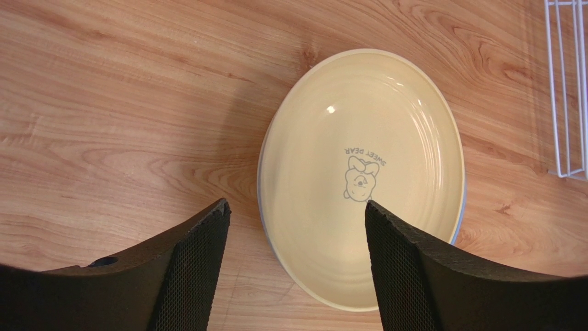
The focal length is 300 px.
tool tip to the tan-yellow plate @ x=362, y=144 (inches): 5.1
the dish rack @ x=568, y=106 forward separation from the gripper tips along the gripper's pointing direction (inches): 8.8
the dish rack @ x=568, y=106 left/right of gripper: right
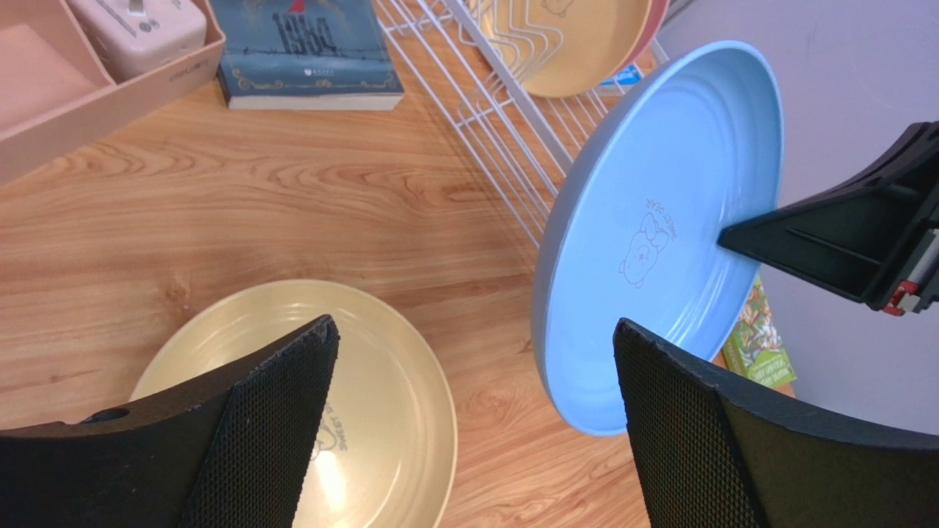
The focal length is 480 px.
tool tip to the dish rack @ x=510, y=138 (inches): 16.6
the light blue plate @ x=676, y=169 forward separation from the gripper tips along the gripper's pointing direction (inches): 4.5
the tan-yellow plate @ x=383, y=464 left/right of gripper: left
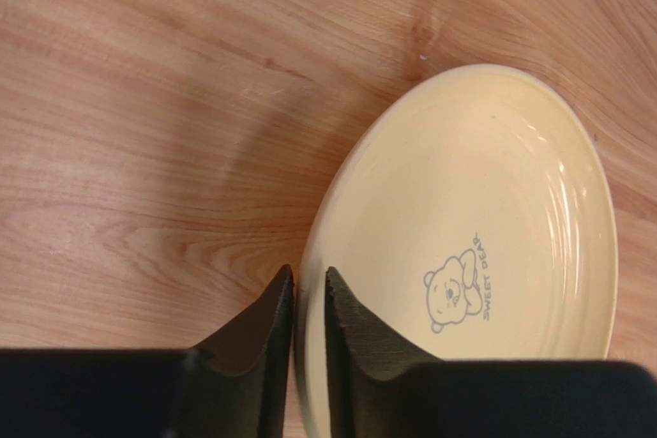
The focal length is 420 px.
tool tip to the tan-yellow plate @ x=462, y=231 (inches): 3.8
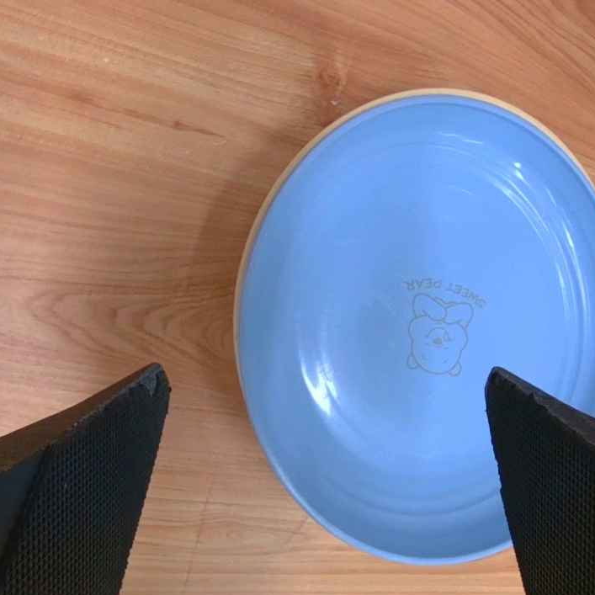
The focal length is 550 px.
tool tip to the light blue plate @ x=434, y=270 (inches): 4.4
